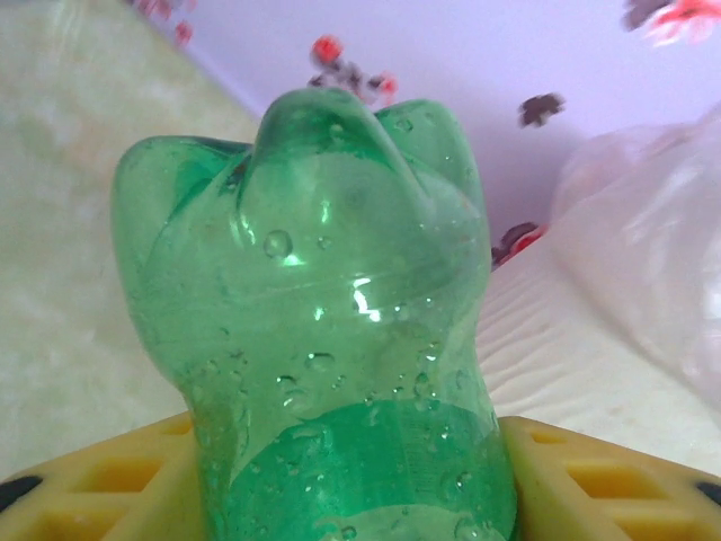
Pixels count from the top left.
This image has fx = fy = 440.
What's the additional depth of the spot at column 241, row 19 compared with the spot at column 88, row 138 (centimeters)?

13.0cm

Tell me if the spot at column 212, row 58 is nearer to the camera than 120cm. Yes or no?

yes

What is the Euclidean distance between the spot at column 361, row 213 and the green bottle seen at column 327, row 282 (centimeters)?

1.2cm

